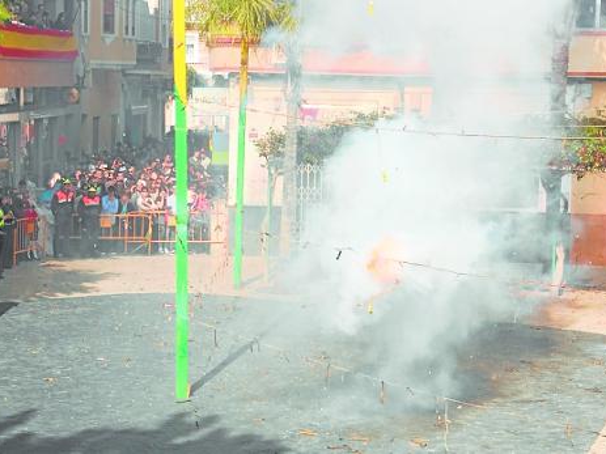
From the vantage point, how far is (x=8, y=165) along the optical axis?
94.8 ft

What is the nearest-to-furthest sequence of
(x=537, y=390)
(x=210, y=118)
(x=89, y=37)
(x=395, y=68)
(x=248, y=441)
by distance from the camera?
(x=248, y=441) → (x=537, y=390) → (x=395, y=68) → (x=89, y=37) → (x=210, y=118)

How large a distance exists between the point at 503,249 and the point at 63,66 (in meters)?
19.2

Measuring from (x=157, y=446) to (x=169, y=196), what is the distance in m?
16.3

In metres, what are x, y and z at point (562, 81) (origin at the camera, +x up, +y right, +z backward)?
(2.68, 4.78, -24.54)

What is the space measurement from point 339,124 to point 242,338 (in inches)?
303

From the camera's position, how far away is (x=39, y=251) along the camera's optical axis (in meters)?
27.7

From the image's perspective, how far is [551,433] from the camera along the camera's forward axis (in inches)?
572

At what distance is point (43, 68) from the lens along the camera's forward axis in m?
35.0

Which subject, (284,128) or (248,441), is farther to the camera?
(284,128)

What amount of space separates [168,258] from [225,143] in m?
21.2

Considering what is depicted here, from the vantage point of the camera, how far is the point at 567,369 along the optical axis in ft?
59.0

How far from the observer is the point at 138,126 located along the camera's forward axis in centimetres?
5806

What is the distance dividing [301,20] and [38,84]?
13.1 m

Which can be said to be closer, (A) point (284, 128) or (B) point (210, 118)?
(A) point (284, 128)

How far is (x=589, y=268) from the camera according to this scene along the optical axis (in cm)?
2680

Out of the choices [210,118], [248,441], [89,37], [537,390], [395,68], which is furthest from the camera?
[210,118]

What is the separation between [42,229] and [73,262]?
114 centimetres

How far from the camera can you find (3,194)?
27749mm

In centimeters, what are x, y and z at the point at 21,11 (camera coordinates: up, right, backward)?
(569, -741, -3478)

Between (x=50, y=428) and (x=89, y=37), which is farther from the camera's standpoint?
(x=89, y=37)

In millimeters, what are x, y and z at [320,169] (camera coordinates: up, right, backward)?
(1134, 335, -26104)

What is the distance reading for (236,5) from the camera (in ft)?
74.3
